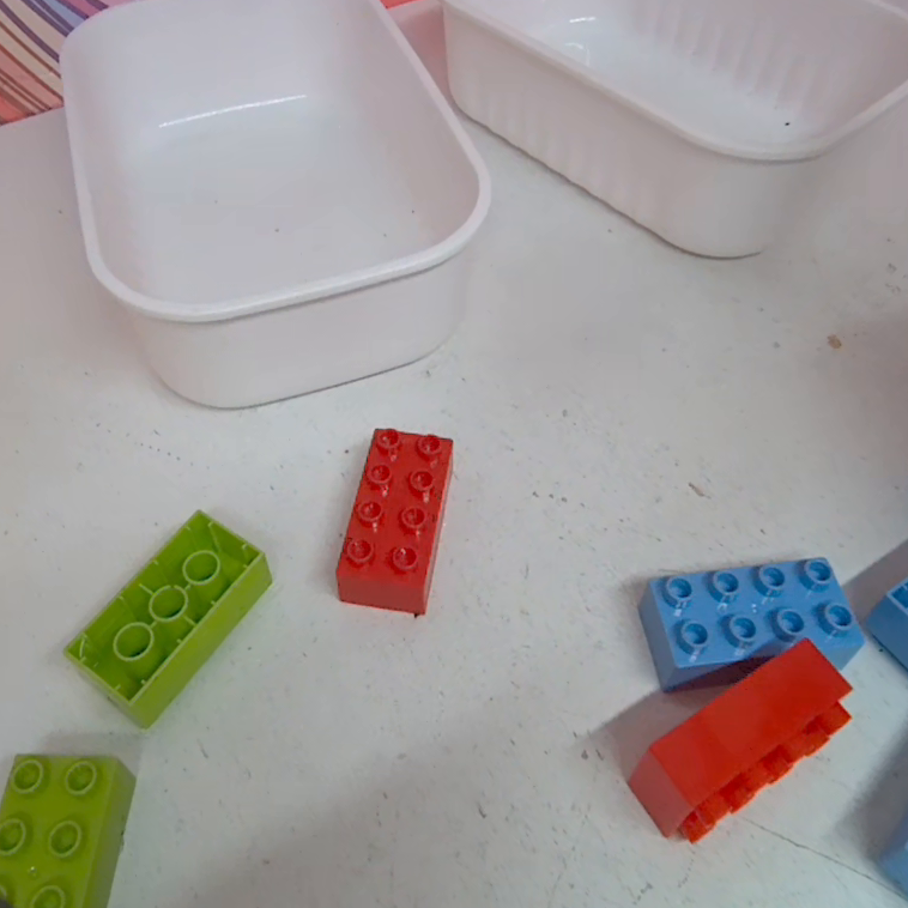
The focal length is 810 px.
To get the green lego located at 173,616 out of the picture by the shortest sideways route, do I slide it left or right? Format: JSON
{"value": "left"}

If the camera pans left, does the green lego located at 173,616 leave the frame earlier or later than whatever is at the centre right now? Format: JSON
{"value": "later"}

